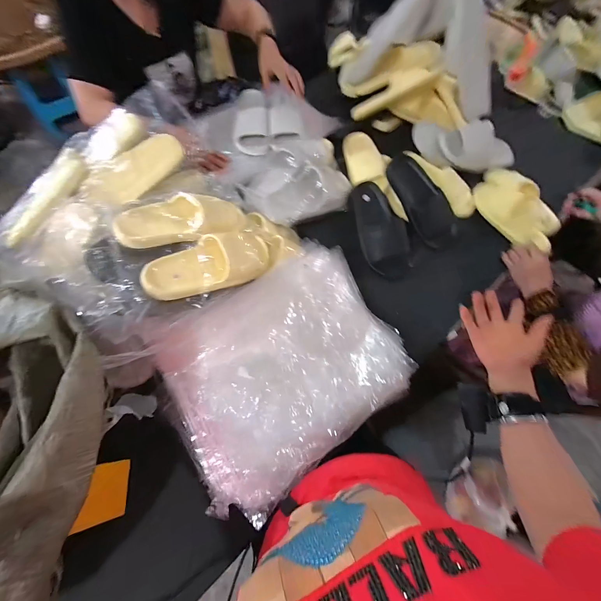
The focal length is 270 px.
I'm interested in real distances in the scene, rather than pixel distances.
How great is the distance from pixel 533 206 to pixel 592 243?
292mm

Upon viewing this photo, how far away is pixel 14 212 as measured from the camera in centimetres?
61.6

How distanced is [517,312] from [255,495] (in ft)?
1.757

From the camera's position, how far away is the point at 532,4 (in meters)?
1.432

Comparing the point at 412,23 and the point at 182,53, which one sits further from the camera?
the point at 182,53

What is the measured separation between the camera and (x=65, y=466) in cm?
32.7

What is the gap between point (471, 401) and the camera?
1.351 feet

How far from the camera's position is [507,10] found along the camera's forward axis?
155.3 cm

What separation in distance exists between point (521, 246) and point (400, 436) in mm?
641

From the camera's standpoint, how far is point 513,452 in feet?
1.190

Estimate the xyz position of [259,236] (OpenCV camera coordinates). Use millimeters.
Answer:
(-93, -143, 612)

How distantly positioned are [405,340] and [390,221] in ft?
1.170

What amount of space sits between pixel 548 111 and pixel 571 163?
0.956 feet

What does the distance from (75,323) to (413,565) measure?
0.436 meters

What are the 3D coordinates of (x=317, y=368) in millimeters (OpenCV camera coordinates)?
(34, 135, 538)

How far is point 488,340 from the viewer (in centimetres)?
44.5

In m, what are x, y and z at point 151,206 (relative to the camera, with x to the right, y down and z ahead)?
(-0.283, -0.178, 0.516)

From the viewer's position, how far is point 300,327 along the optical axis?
1.827 ft

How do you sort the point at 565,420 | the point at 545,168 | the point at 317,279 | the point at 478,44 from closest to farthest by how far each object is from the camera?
the point at 317,279, the point at 478,44, the point at 545,168, the point at 565,420

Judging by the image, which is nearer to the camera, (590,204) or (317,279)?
(317,279)

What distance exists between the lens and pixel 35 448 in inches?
12.05

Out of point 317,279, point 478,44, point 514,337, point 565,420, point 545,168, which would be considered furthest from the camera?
point 565,420
